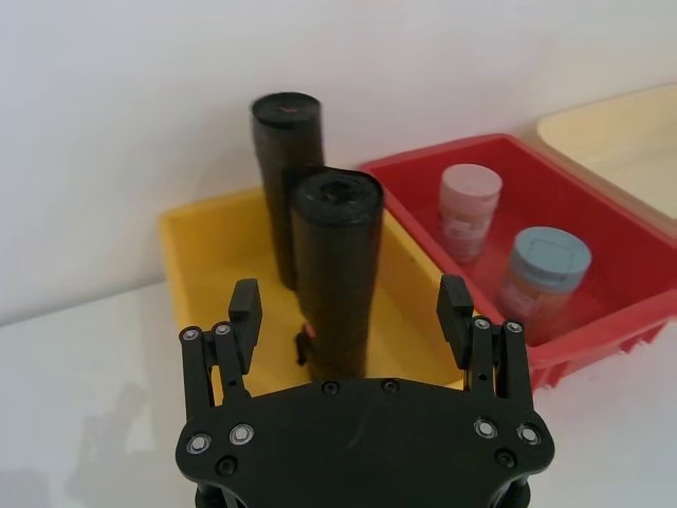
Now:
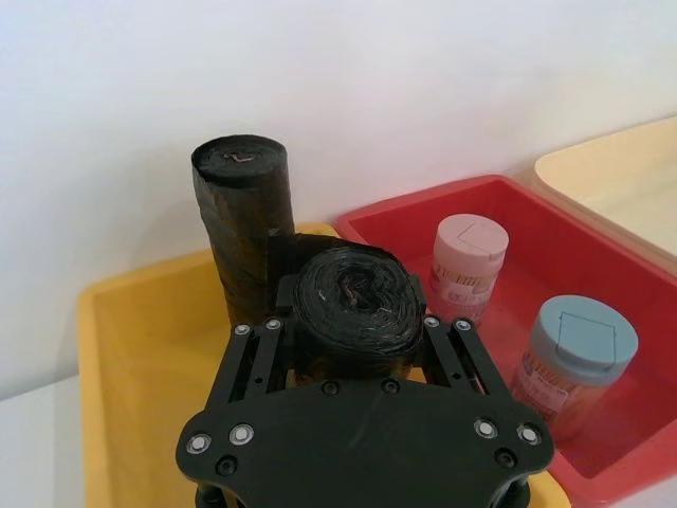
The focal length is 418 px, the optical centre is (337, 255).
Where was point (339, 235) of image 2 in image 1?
hidden
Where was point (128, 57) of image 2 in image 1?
[205, 31]
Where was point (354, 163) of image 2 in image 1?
[375, 119]
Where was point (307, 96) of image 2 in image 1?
[338, 62]
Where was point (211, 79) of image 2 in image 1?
[264, 48]
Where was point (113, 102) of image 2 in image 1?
[193, 65]
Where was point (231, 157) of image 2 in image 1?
[280, 108]
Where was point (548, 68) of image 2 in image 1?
[552, 36]
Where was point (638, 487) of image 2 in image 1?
[569, 353]
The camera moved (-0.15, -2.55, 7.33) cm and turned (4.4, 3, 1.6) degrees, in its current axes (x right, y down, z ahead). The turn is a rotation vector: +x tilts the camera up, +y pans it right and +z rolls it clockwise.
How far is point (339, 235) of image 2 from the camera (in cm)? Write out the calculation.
Same point in image 1: hidden, so can't triangulate
Depth by eye ≈ 33.3 cm
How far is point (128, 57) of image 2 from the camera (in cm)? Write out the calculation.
Same point in image 1: (205, 31)
Lens distortion: small
With the camera's turn undone = (205, 31) rotated by (-4.4, -3, -1.6) degrees = (180, 71)
Parallax in x = 180 − 128 = 52 px
Pixels from centre = 180 − 337 = -157 px
Depth = (focal length × move right − pixels from centre × move ahead) / parallax = (418 × (-0.15) − (-157) × 7.33) / 52 = (-62.7 − (-1150.81)) / 52 = 1088.11 / 52 = 20.9 cm
